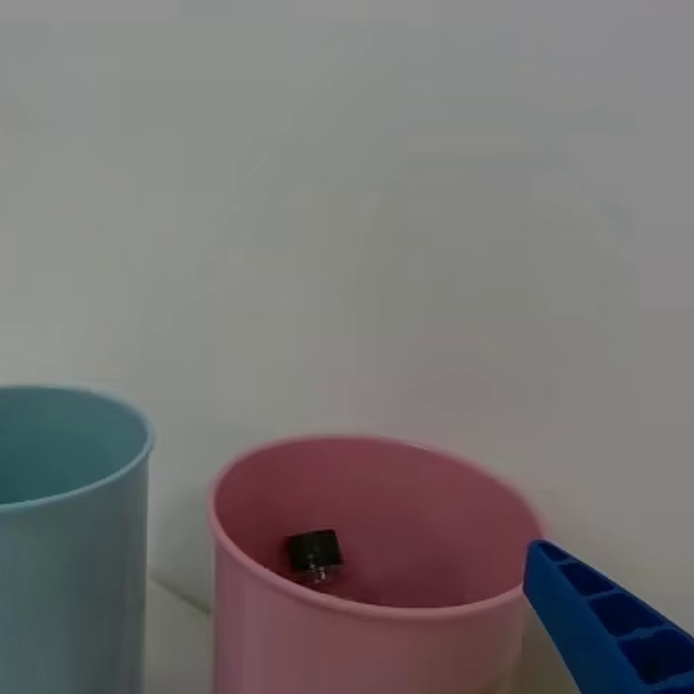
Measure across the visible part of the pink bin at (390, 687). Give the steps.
Actual size ≈ 14.0 cm
Edge pixels: (212, 687), (506, 687)
Apparent size = 506 - 212 = 294 px
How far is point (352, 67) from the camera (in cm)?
39.6
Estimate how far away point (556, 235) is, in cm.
34.8
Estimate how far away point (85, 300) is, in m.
0.604
